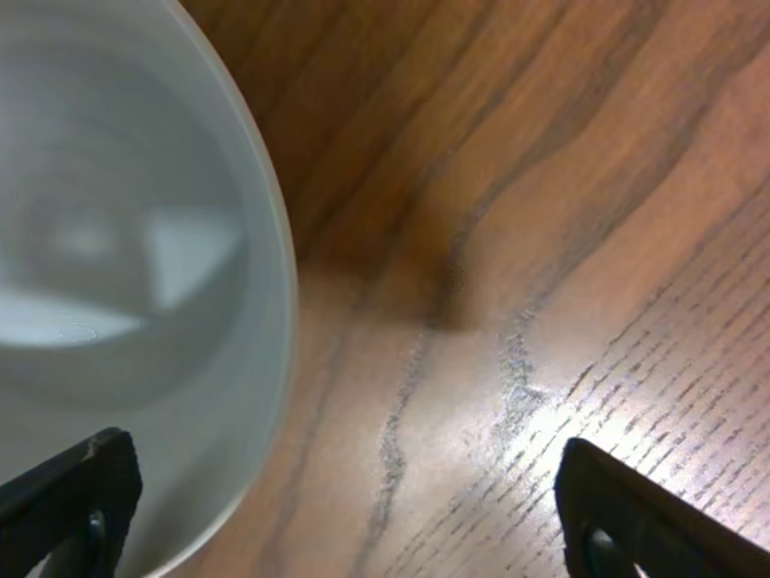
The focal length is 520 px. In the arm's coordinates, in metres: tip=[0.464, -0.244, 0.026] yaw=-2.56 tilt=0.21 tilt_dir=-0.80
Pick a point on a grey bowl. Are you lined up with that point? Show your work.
Grey bowl: at (42, 241)
Where the gripper would land: (345, 398)
Gap right in the picture ≈ -0.072 m
Gap up in the picture ≈ 0.038 m
Picture right, in the arm's axes = (cos(yaw), sin(yaw)) = (cos(-2.56), sin(-2.56)) = (-0.836, -0.549)
Picture up, in the arm's axes = (-sin(yaw), cos(yaw)) = (0.549, -0.836)
Move = gap right * picture right + gap up * picture up = -0.072 * (-0.836, -0.549) + 0.038 * (0.549, -0.836) = (0.081, 0.008) m
New position = tip + move = (0.464, -0.244) + (0.081, 0.008) = (0.545, -0.236) m
Distance to move = sqrt(0.081^2 + 0.008^2) = 0.081 m
Lined up (within 0.02 m)? 0.081 >= 0.02, so no
